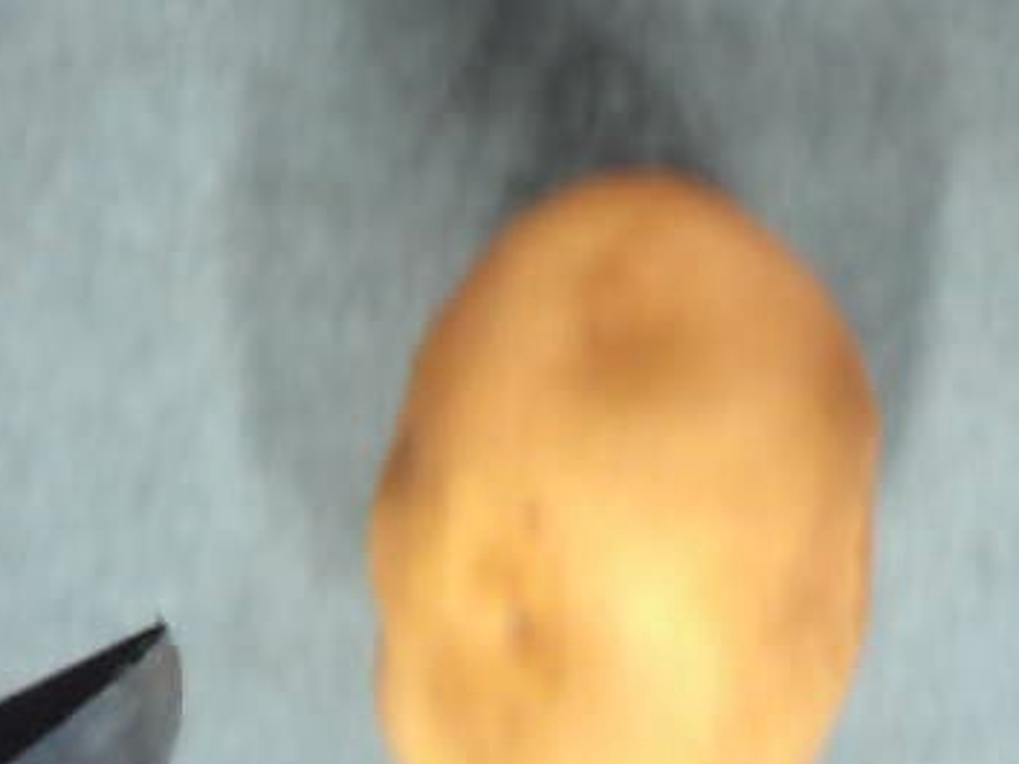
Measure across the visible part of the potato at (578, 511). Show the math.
Actual span ≈ 6.2 cm
Endpoints: (388, 457), (870, 594)
Apparent span = √((870 − 388)² + (594 − 457)²) = 501 px
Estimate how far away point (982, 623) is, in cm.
21.7
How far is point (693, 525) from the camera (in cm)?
13.9
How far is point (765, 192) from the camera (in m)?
0.19
